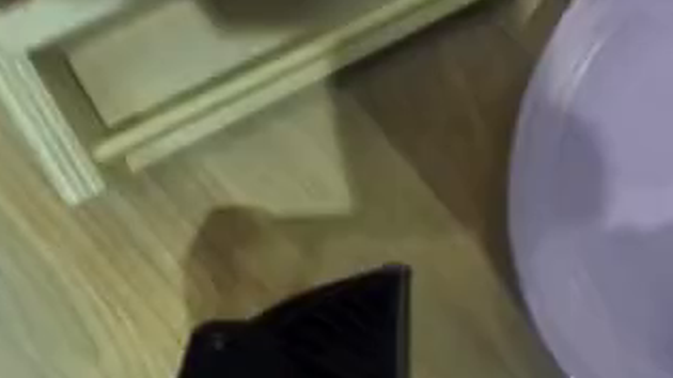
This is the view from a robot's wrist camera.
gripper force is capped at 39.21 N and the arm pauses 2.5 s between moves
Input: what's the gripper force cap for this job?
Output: 39.21 N
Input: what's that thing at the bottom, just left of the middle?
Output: it's a black, pointed piece that looks like part of the gripper.
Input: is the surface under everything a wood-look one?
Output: yes, it has a light brown wood grain look.
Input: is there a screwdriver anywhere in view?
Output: no, there's no screwdriver in view.
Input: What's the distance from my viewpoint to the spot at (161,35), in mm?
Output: That's 217 millimeters.
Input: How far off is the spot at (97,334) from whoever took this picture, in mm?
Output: About 230 millimeters from the camera.
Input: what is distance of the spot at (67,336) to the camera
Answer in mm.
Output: 229 millimeters.
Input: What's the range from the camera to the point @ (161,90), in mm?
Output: Somewhere near 219 millimeters.
